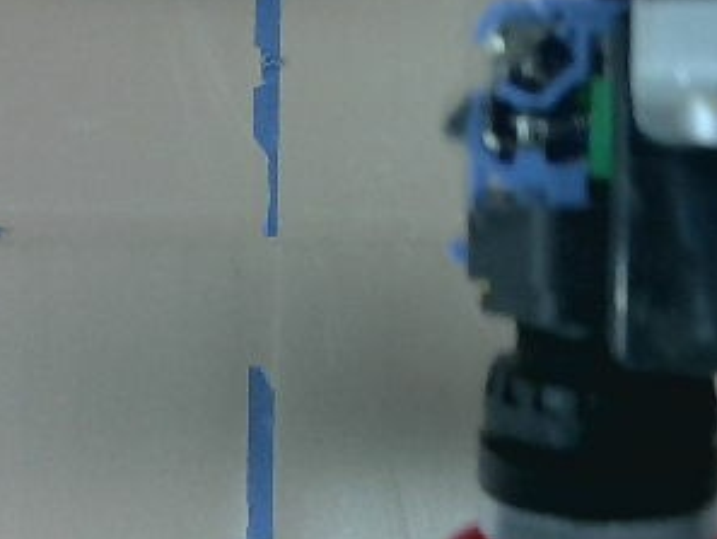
**Please tell me the depth of pixel (271, 511) as seen from the camera. (in inches)**
18.4 inches

**What is the depth value of pixel (165, 44)? (in inches)**
18.1 inches

**So how far away from us is pixel (370, 354) in this picture? (in inches)**
18.2 inches

**How far is pixel (421, 30) located from pixel (165, 44)? (in inches)**
4.1 inches

